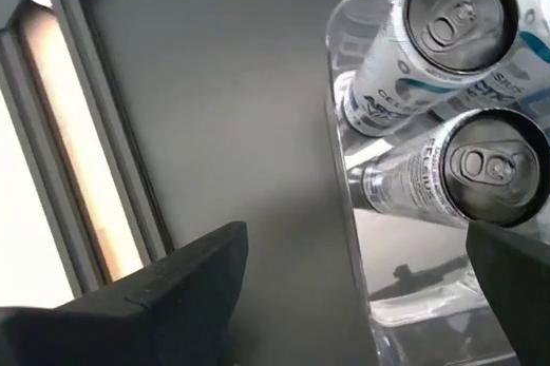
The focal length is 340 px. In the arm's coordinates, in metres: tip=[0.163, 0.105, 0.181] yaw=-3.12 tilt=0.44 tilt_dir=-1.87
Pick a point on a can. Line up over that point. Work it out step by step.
Can: pixel (471, 172)
Where the gripper would land: (308, 215)
Offset right in the image: about 0.059 m
Offset up in the image: about 0.025 m
Image right, in the arm's axes = (cos(yaw), sin(yaw)) = (cos(-3.12), sin(-3.12)) = (-1.000, -0.022)
Image up, in the arm's axes = (-sin(yaw), cos(yaw)) = (0.022, -1.000)
Move = offset right * image right + offset up * image up = 0.059 * (-1.000, -0.022) + 0.025 * (0.022, -1.000) = (-0.058, -0.026) m
Target = tip + move = (0.163, 0.105) + (-0.058, -0.026) = (0.105, 0.079) m
Distance to move = sqrt((-0.058)^2 + (-0.026)^2) = 0.064 m
Lined up before the move (within 0.02 m)? 0.064 >= 0.02, so no
